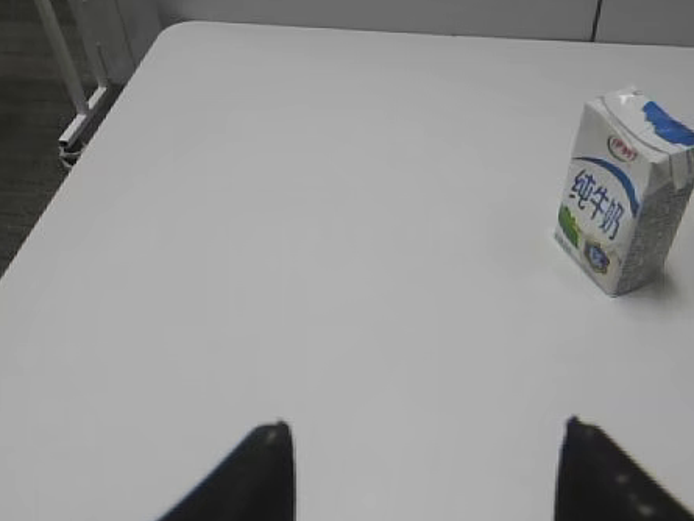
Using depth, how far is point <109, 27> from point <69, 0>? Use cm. 17.0cm
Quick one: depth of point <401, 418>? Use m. 0.411m
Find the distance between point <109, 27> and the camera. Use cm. 247.6cm
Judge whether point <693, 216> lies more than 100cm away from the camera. no
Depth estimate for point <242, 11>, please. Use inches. 29.7in
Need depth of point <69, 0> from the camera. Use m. 2.322m
